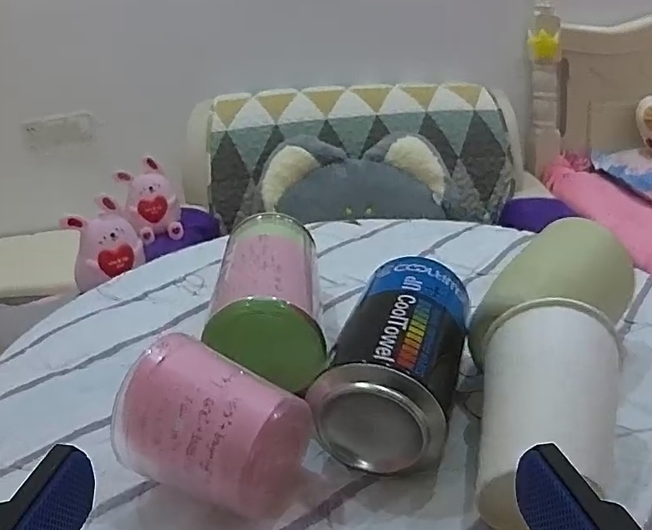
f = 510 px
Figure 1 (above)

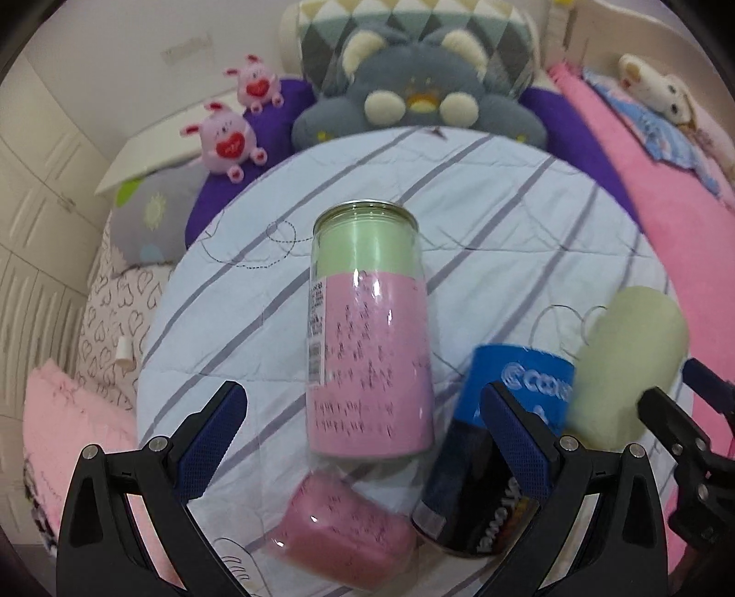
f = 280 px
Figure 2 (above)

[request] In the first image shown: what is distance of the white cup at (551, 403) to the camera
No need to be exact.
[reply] 18 centimeters.
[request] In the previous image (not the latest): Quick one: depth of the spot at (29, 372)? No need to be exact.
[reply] 31 centimeters.
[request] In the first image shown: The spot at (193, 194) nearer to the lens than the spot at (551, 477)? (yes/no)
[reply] No.
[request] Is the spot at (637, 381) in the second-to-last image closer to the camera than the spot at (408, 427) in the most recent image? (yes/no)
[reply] No.
